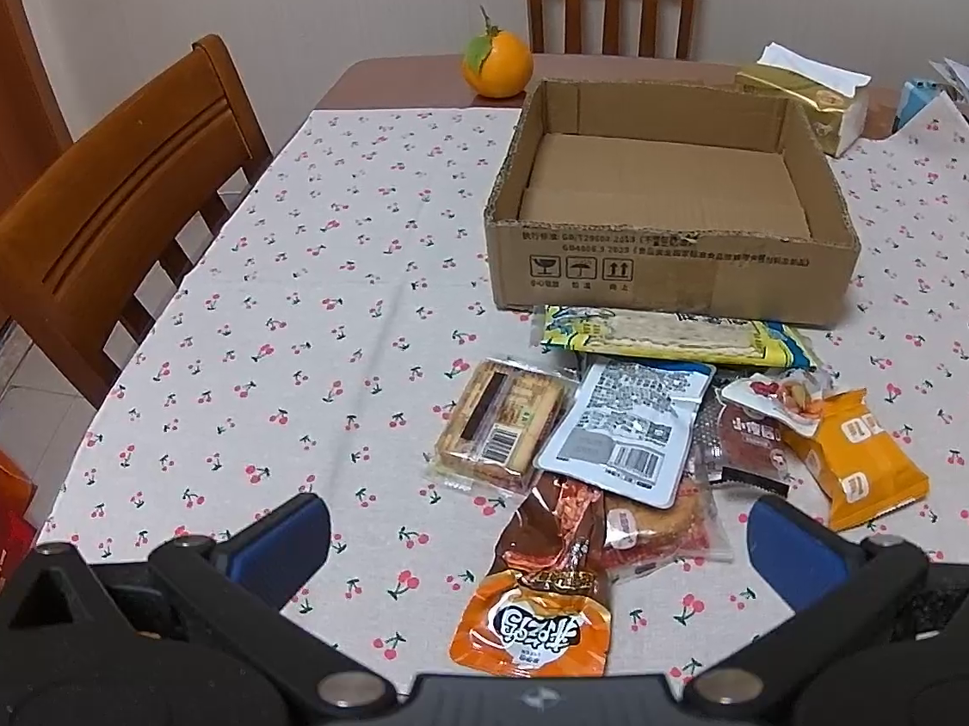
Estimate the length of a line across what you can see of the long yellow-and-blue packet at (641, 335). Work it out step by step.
True span ≈ 18.3 cm
Edge pixels: (541, 327), (810, 350)
Span in the image = sqrt((810 - 541)^2 + (350 - 327)^2) = 270 px
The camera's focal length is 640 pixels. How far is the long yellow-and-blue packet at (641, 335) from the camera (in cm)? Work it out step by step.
Depth = focal length * true span / span in the image = 640 * 18.3 / 270 = 43.4 cm
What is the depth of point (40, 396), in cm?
147.6
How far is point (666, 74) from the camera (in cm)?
76.5
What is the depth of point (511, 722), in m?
0.054
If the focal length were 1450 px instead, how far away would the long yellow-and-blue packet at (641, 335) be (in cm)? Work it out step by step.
Depth = focal length * true span / span in the image = 1450 * 18.3 / 270 = 98.3 cm
